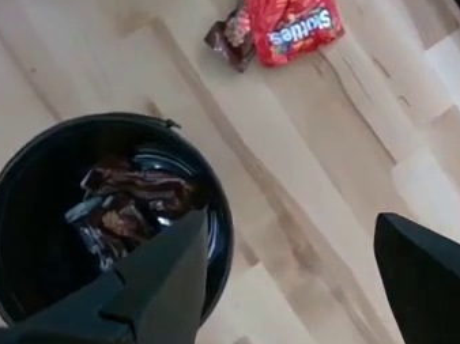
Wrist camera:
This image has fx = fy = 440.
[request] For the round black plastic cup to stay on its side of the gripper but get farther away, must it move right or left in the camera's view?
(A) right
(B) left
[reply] B
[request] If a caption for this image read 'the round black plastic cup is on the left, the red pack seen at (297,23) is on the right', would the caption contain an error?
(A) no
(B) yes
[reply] A
